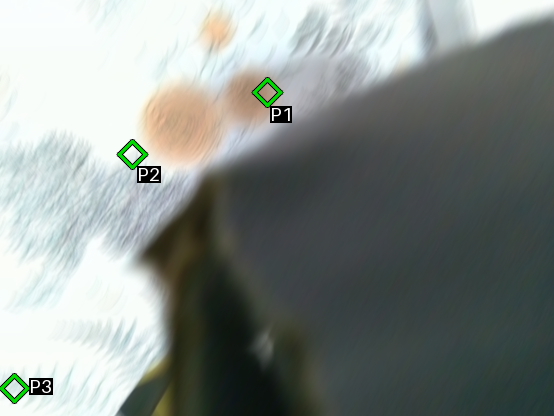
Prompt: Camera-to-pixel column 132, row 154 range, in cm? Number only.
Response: 16.3

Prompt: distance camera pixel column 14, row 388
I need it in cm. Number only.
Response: 15.1

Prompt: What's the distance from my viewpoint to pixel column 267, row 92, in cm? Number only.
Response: 19.2

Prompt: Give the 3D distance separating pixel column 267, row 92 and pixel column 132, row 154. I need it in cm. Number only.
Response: 8.1

